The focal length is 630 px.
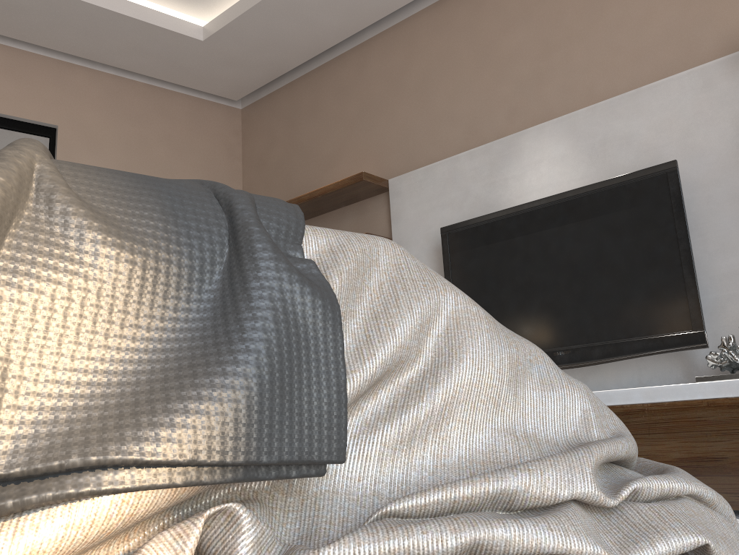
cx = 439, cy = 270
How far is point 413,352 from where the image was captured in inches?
22.9

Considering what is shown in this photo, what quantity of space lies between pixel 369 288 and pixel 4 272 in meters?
0.30

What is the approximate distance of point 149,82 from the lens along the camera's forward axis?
400 cm

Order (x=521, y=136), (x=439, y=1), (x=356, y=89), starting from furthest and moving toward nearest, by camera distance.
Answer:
(x=356, y=89)
(x=439, y=1)
(x=521, y=136)

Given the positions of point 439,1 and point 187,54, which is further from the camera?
point 187,54

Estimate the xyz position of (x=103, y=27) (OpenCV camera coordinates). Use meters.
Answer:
(-1.80, -1.30, 3.41)

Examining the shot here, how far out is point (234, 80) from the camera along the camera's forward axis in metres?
4.03

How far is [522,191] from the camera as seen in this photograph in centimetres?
289

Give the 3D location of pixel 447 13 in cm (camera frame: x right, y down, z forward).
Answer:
(5, -136, 335)

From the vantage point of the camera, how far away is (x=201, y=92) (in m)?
4.23

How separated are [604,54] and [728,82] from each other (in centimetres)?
58

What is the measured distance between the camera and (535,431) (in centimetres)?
61

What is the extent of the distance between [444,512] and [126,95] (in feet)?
13.4

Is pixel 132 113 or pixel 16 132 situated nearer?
pixel 16 132

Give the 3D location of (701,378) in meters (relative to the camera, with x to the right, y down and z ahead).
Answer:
(0.82, 0.33, 1.99)

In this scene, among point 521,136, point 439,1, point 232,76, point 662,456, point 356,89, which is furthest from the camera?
point 232,76

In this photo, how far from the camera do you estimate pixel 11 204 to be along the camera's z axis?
1.29 ft

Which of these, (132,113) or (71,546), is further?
(132,113)

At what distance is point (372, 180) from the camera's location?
10.8 ft

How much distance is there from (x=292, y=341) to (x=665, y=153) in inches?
91.6

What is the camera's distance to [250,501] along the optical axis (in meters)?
0.47

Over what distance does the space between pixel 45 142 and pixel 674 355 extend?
3.48 m

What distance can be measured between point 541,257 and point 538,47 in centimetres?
105
